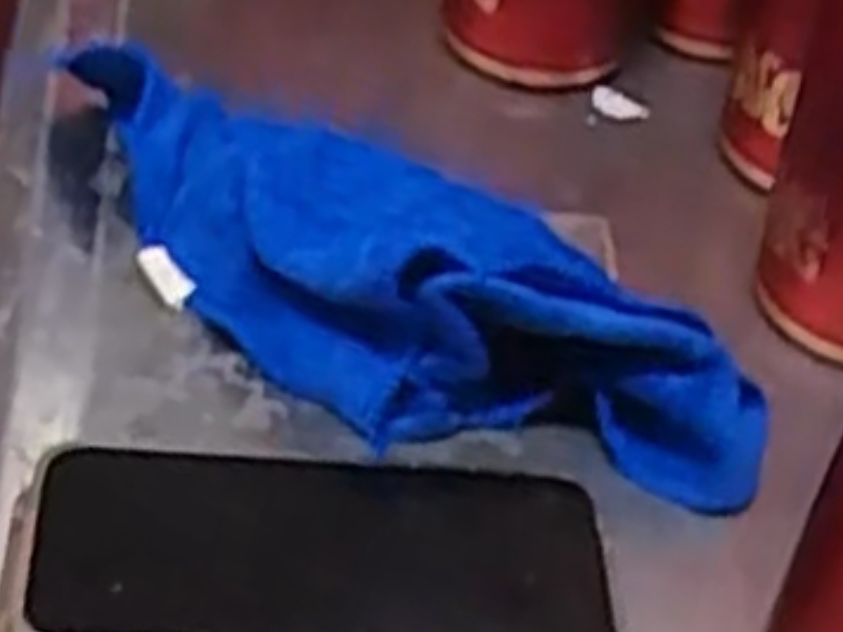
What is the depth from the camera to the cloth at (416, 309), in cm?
51.8
